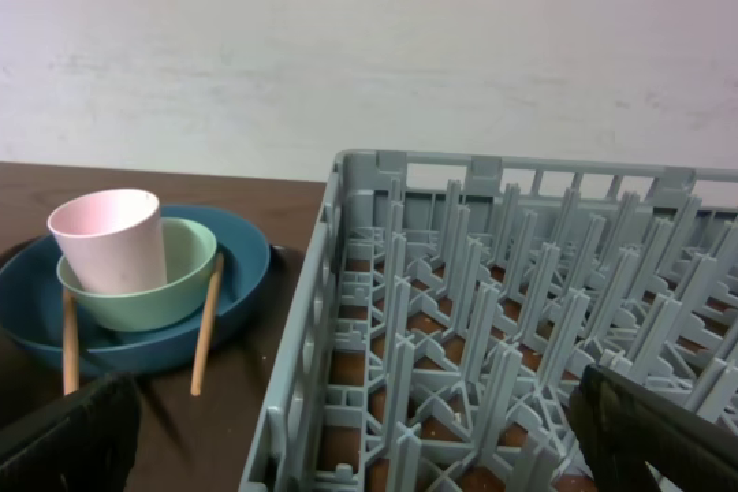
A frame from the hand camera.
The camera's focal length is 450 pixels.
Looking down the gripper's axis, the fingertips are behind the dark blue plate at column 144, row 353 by 15.3 centimetres.
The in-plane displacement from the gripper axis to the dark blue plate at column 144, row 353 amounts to 13.1 centimetres left and 10.8 centimetres down.
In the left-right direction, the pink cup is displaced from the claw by 17.5 centimetres left.
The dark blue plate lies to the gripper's left.
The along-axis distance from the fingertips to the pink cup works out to 19.8 centimetres.
